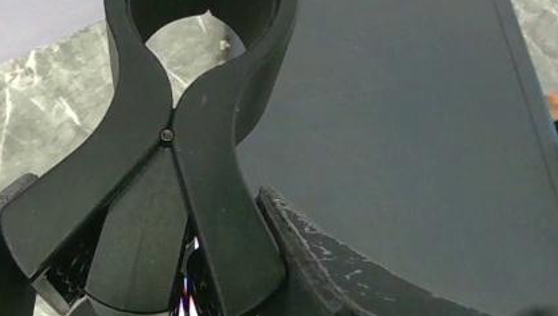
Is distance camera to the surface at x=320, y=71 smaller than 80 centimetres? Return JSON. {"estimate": true}
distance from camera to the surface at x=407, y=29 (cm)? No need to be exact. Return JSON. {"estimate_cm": 56}
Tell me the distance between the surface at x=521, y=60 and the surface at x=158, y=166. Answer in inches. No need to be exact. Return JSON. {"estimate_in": 21}
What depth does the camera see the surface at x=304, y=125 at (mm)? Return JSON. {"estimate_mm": 469}
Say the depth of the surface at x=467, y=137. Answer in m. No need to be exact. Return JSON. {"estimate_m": 0.51}
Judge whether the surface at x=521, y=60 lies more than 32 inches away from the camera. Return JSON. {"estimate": false}
